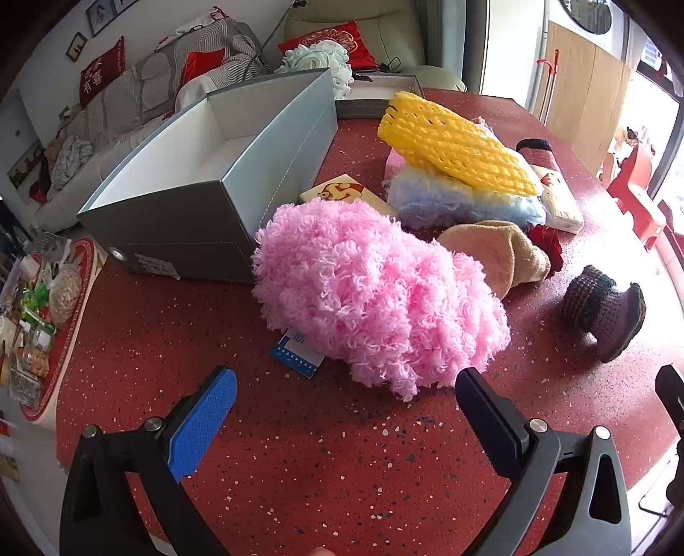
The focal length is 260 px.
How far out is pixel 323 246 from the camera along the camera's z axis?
0.123 meters

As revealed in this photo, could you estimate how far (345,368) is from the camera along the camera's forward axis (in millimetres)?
162

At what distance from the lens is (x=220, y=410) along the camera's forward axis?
87mm

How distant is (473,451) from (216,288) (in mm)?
227

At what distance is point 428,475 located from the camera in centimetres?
11.8

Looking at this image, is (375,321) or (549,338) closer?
(375,321)

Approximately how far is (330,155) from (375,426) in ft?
0.934

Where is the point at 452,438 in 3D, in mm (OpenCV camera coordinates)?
(64, 85, 127)

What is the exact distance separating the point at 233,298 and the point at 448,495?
0.207 m

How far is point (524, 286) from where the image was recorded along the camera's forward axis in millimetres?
173

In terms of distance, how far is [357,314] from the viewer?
11.2cm

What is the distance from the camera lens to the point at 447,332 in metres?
0.110

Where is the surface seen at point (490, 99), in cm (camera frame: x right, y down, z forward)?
(33.2, -43.5, 40.5)

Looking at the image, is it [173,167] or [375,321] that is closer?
[375,321]

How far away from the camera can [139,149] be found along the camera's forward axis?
204mm

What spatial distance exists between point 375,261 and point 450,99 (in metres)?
0.508

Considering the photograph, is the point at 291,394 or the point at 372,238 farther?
the point at 291,394

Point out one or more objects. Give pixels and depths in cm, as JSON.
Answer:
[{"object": "box", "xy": [205, 188], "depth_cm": 11.8}]
